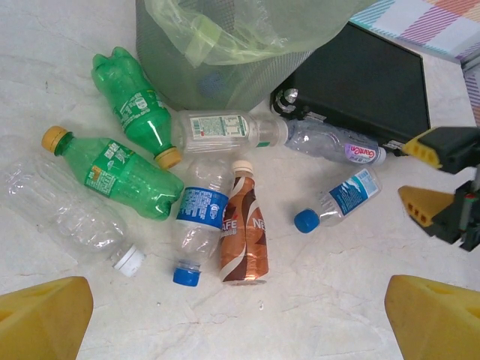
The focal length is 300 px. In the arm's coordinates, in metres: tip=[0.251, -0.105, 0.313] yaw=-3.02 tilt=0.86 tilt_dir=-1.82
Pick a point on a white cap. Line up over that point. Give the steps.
White cap: pixel (130, 261)
Going straight down, the gripper lands at: (143, 285)
Gap right in the image ~ -0.020 m
Gap up in the image ~ 0.026 m
Image right, in the arm's axes = (cos(yaw), sin(yaw)) = (cos(-3.02), sin(-3.02)) = (-0.993, -0.121)
Image up, in the arm's axes = (-sin(yaw), cos(yaw)) = (0.121, -0.993)
Move = gap right * image right + gap up * image up = -0.020 * (-0.993, -0.121) + 0.026 * (0.121, -0.993) = (0.023, -0.023) m
Target = tip + move = (0.251, -0.105) + (0.023, -0.023) = (0.274, -0.128) m
Length of the move = sqrt(0.023**2 + (-0.023)**2) = 0.033 m
Lined up to begin with (within 0.02 m)? 0.033 >= 0.02, so no
